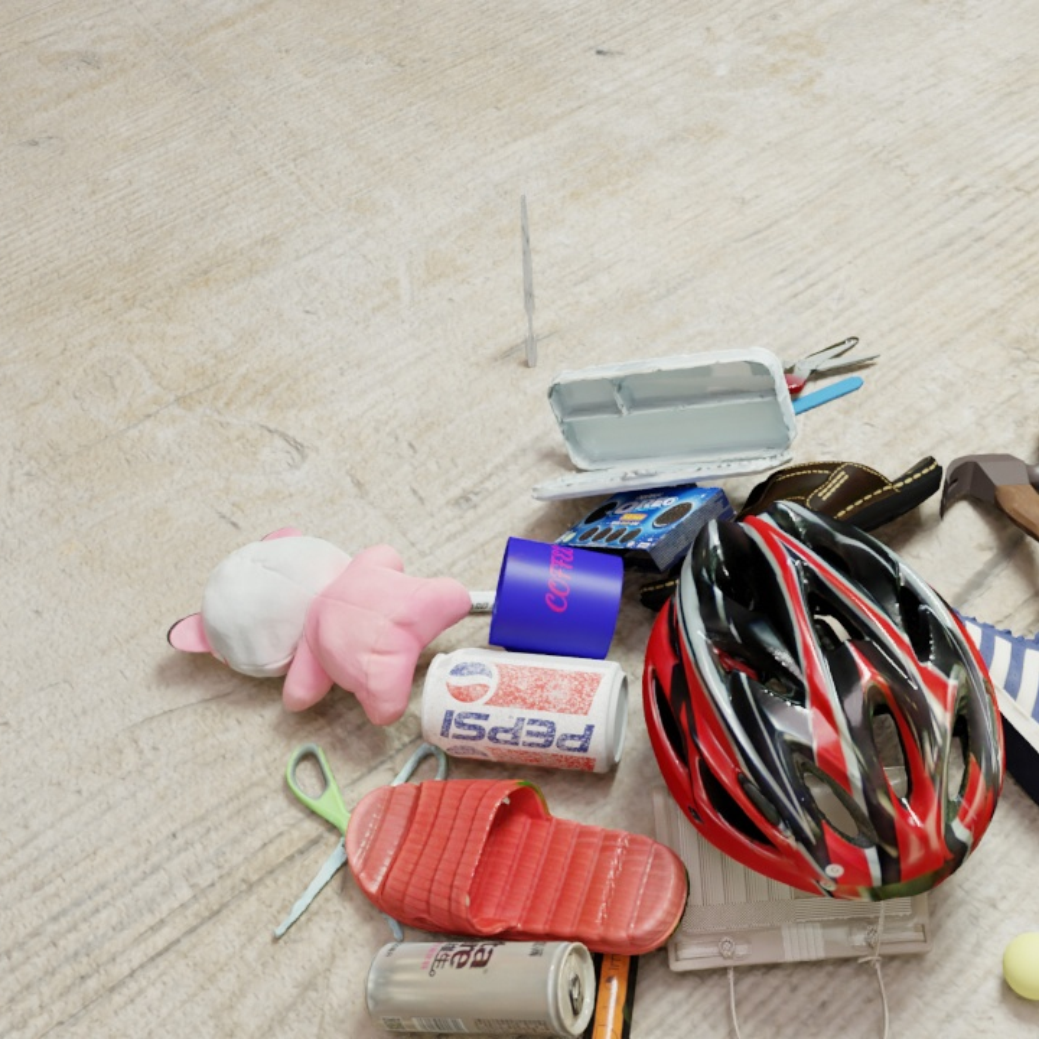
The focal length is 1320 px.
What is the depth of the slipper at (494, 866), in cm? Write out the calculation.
Opposite edges: (344, 840), (687, 881)
Real span parallel to the image plane ≈ 22.3 cm
Span in pixels = √((687 - 344)² + (881 - 840)²) = 345 px
Distance from the camera = focal length · real span / span in pixels = 1320 · 22.3 / 345 = 85.3 cm
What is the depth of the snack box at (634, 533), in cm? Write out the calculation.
Opposite edges: (555, 542), (732, 516)
Real span parallel to the image plane ≈ 13.8 cm
Span in pixels = √((732 - 555)² + (542 - 516)²) = 179 px
Distance from the camera = focal length · real span / span in pixels = 1320 · 13.8 / 179 = 101.8 cm
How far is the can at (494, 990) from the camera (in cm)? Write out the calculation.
Opposite edges: (364, 987), (595, 990)
Real span parallel to the image plane ≈ 14.2 cm
Span in pixels = √((595 - 364)² + (990 - 987)²) = 231 px
Distance from the camera = focal length · real span / span in pixels = 1320 · 14.2 / 231 = 81.1 cm
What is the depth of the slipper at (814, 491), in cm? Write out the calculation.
Opposite edges: (640, 586), (941, 473)
Real span parallel to the image plane ≈ 24.9 cm
Span in pixels = √((941 - 640)² + (586 - 473)²) = 322 px
Distance from the camera = focal length · real span / span in pixels = 1320 · 24.9 / 322 = 102.1 cm
